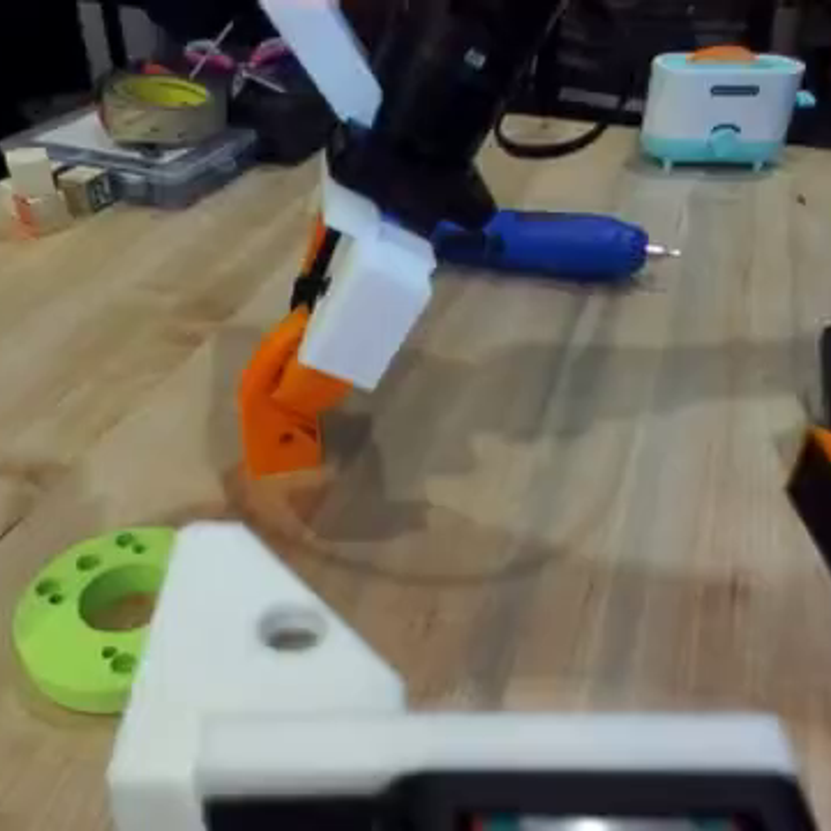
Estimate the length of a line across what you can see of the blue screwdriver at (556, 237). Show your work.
Real size ~ 4.5 cm
Edges: (553, 278), (558, 214)
Apparent size = sqrt((558 - 553)**2 + (278 - 214)**2) = 64 px
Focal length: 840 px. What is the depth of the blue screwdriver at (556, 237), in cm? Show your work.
Depth = focal length * real size / apparent size = 840 * 4.5 / 64 = 59.1 cm
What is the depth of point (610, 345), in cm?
54.9
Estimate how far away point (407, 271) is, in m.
0.32
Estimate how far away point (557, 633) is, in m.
0.36
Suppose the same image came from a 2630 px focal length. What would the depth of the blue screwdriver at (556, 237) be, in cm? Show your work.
Depth = focal length * real size / apparent size = 2630 * 4.5 / 64 = 184.9 cm
